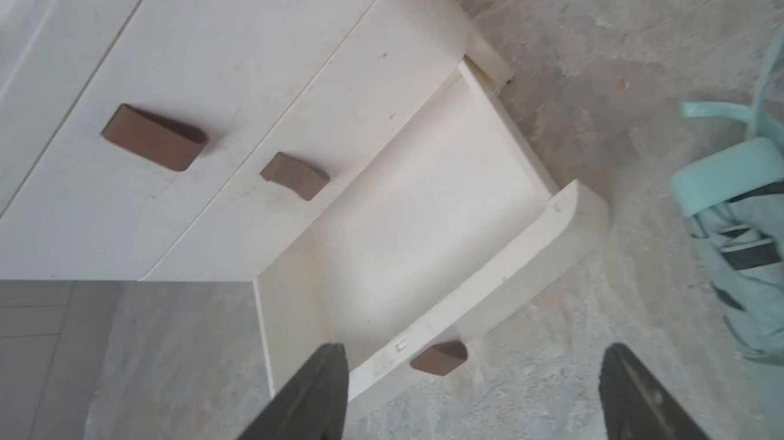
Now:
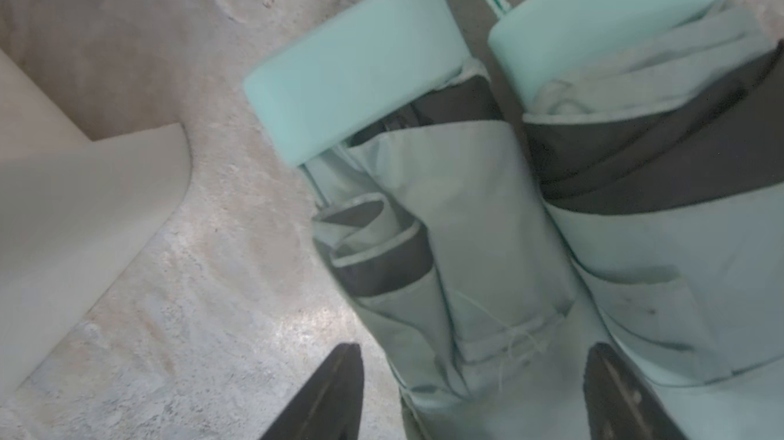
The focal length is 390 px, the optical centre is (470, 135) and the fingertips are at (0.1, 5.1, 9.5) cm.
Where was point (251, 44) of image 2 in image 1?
[653, 169]
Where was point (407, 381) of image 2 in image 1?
[763, 326]
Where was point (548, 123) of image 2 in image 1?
out of view
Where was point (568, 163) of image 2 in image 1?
out of view
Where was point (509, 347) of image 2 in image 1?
out of view
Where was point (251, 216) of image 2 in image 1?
[638, 257]
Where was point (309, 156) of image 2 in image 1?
[702, 209]
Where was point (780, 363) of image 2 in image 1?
out of view
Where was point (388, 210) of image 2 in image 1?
[753, 230]
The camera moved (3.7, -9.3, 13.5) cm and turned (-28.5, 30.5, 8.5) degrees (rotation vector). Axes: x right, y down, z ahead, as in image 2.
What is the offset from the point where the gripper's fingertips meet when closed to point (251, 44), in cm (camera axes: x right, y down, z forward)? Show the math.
Match in image 1: (653, 169)
Lens distortion: small
Corrected for the turn = (653, 169) rotated by (28.5, -30.5, -8.5) degrees = (424, -45)
Parallax in x = 424 − 251 = 173 px
Pixels from centre = 424 − 470 = -46 px
Depth = (focal length × move right − pixels from centre × move ahead) ÷ parallax = (390 × 3.7 − (-46) × 13.5) ÷ 173 = (1443 − (-621)) ÷ 173 = 2064 ÷ 173 = 11.9 cm
Right of the camera ≈ -6.7 cm
Down from the camera ≈ -2.6 cm
Offset = (right, down, depth) − fingertips = (-6.7, -2.6, 11.9) − (0.1, 5.1, 9.5) = (-6.8, -7.7, 2.4) cm
If I closed now, would that point be between the fingertips? no
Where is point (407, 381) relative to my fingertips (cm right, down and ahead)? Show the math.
Match in image 1: (763, 326)
Lens distortion: small
Corrected for the turn = (763, 326) rotated by (28.5, -30.5, -8.5) degrees = (507, 81)
Parallax in y = 81 − 381 = -300 px
Pixels from centre = 81 − 135 = -54 px
Depth = (focal length × move down − pixels from centre × move ahead) ÷ parallax = (390 × (-9.3) − (-54) × 13.5) ÷ (-300) = (-3627 − (-729)) ÷ (-300) = -2898 ÷ (-300) = 9.7 cm
Right of the camera ≈ -1.5 cm
Down from the camera ≈ 5.7 cm
Offset = (right, down, depth) − fingertips = (-1.5, 5.7, 9.7) − (0.1, 5.1, 9.5) = (-1.6, 0.6, 0.2) cm
If I closed now, would that point be between the fingertips? yes
